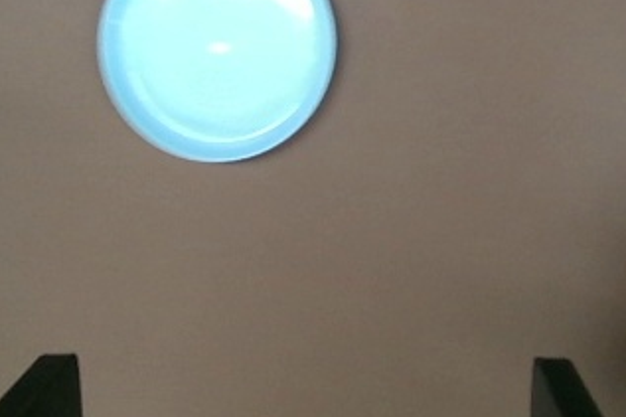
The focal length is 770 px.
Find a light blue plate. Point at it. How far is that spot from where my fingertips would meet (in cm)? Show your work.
Where the fingertips would meet: pixel (305, 400), depth ≈ 16.4 cm
Light blue plate: pixel (218, 42), depth ≈ 60.4 cm
Ahead = object depth − fingertip depth = 60.4 − 16.4 = 44.0 cm
Right of the fingertips ≈ -9.6 cm
Down from the fingertips ≈ -11.6 cm
Distance = √(ahead² + right² + down²) = √(44.0² + (-9.6)² + (-11.6)²) = 46.5 cm
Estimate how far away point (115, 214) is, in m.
0.628
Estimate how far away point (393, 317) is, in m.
0.614
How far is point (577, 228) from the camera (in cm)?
59.8
